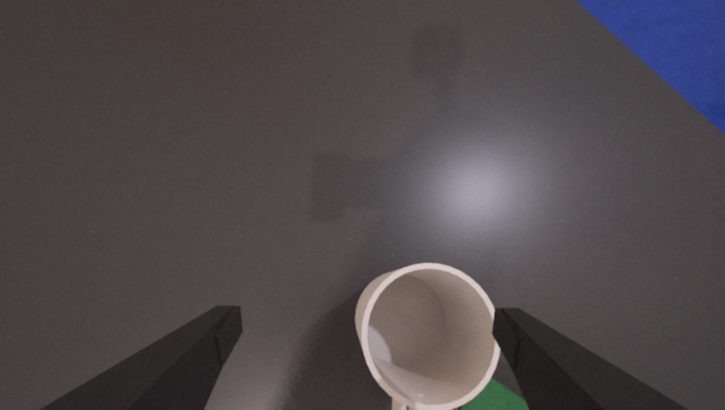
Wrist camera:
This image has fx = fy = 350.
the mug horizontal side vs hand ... Right.
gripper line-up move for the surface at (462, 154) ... Right by 85 mm, then up by 41 mm.
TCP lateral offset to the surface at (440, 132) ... Right by 66 mm.
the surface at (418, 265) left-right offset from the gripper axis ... Right by 28 mm.
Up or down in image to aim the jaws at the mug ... Down.
